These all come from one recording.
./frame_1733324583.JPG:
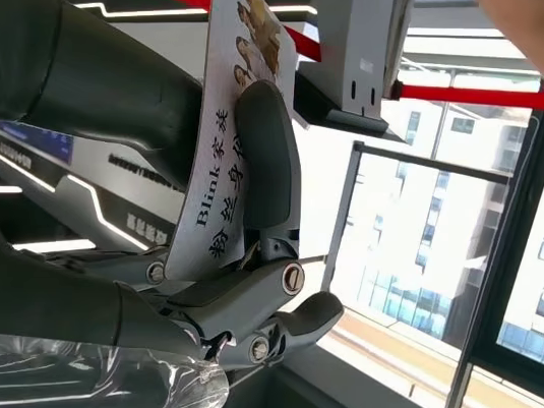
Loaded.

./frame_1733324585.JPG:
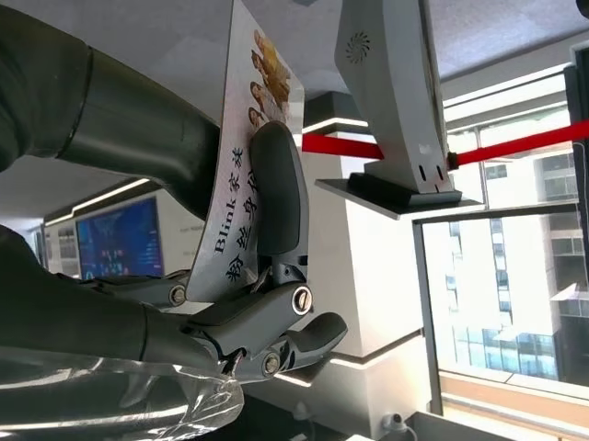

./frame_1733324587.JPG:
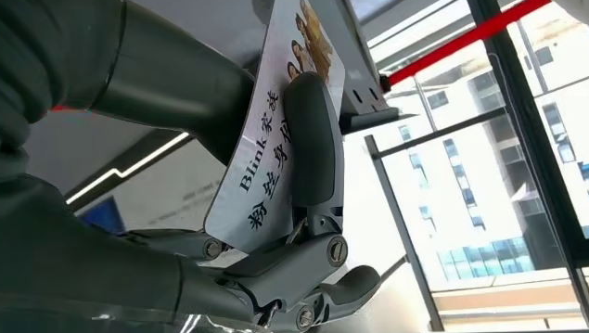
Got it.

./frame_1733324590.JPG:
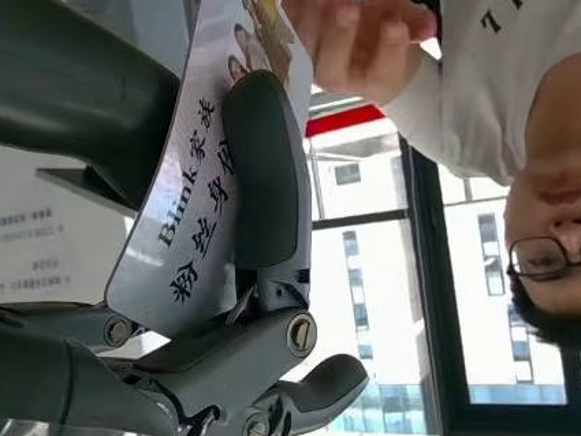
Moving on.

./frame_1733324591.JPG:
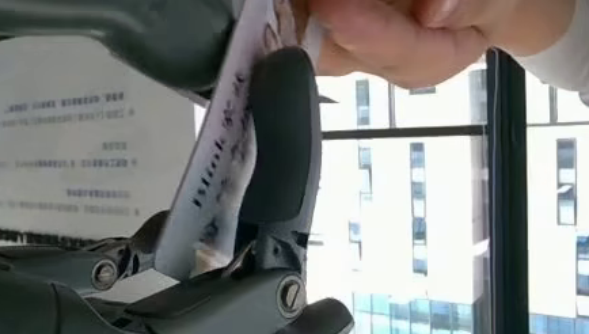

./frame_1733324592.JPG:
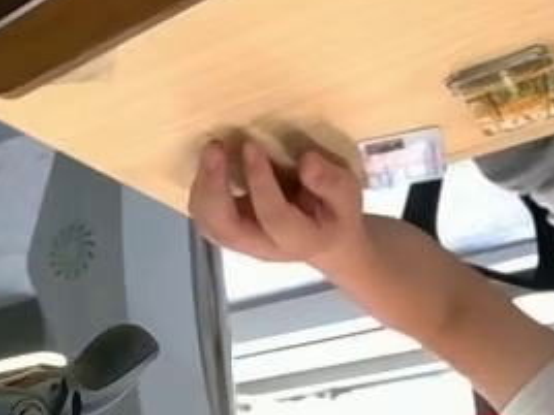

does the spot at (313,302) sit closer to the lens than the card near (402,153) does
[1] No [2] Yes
1
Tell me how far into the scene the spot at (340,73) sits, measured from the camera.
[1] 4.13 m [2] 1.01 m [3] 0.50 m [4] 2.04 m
3
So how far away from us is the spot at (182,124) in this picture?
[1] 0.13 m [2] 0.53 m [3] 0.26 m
2
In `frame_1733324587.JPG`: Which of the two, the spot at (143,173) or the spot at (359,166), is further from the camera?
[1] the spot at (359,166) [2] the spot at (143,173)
2
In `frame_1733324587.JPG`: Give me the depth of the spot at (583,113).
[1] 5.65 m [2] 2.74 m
2
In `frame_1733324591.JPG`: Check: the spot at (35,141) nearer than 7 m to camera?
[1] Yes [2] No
1
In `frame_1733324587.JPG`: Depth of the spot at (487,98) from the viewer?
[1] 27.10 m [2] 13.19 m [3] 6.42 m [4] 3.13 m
4
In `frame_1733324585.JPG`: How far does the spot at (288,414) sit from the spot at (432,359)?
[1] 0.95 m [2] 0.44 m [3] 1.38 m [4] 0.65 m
3
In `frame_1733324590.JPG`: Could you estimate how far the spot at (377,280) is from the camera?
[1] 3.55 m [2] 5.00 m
1
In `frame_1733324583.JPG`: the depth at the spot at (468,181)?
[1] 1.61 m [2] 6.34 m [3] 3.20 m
3
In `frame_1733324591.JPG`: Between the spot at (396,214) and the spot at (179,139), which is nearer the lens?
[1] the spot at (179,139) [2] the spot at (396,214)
1
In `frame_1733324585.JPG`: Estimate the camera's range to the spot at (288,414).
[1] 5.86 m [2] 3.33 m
2
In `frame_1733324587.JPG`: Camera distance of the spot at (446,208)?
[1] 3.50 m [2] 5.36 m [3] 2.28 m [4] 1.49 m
1
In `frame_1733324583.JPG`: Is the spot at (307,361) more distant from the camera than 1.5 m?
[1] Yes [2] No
1
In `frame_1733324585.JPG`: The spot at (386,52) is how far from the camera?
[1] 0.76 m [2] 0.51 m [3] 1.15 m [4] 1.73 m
3
